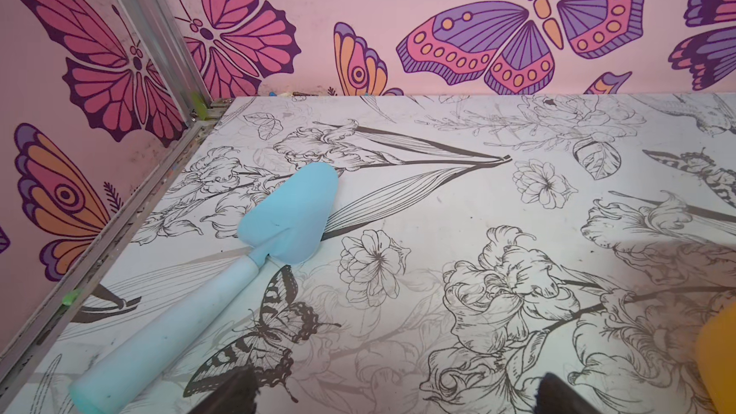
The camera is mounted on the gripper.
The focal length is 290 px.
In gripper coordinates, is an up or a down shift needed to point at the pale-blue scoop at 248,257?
down
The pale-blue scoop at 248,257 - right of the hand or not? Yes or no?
no
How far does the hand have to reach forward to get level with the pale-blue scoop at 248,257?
11.2cm
